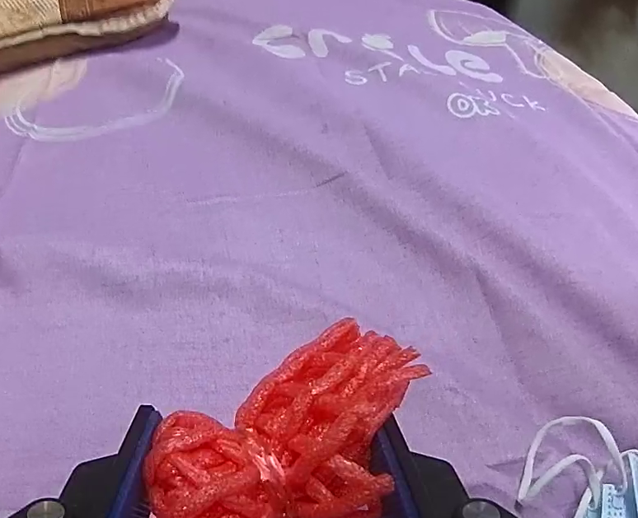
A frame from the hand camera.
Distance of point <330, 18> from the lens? 0.491 m
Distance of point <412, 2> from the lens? 0.572 m
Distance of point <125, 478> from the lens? 0.080 m
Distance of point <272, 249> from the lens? 0.239 m
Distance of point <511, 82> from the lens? 0.438 m
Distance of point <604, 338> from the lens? 0.218 m
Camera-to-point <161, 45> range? 0.417 m
